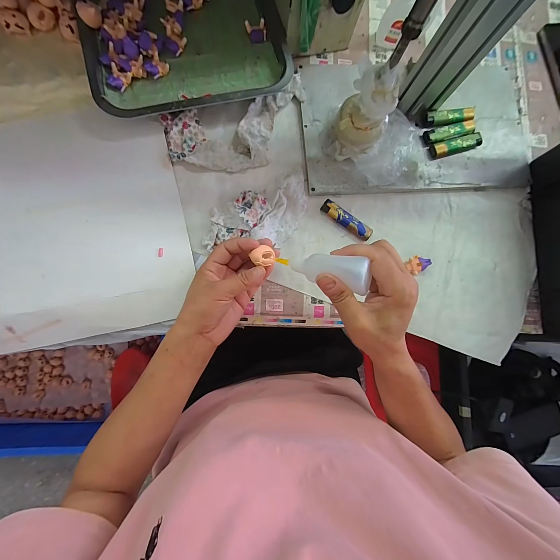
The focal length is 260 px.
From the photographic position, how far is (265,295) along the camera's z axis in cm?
34.9

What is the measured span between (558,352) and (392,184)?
2.029 feet

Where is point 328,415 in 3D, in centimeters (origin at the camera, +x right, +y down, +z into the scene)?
(6.1, 16.8, 31.9)

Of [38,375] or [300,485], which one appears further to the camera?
[38,375]

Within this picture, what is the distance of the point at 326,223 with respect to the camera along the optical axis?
14.55 inches

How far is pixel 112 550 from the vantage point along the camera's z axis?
0.170 meters

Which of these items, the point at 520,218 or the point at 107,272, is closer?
the point at 107,272

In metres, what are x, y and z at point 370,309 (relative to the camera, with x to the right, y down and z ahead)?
(0.085, 0.028, 0.240)

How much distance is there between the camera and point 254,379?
394mm

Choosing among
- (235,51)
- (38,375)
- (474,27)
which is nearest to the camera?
(474,27)

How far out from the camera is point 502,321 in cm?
37.8

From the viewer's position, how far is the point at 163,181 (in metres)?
0.349

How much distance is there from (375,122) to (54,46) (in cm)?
43.2

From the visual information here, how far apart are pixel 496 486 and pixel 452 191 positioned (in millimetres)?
368

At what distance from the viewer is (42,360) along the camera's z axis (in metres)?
0.779

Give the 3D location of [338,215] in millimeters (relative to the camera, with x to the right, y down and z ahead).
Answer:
(82, -91, 360)

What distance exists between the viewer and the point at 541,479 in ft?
1.839

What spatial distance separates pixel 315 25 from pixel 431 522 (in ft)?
1.849

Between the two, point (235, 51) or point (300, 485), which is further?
point (235, 51)

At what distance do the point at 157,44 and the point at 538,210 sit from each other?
592 millimetres

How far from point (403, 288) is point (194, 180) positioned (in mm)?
298

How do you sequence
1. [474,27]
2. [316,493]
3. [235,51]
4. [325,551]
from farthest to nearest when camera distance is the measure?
[235,51]
[474,27]
[316,493]
[325,551]

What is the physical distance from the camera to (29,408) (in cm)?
76.6
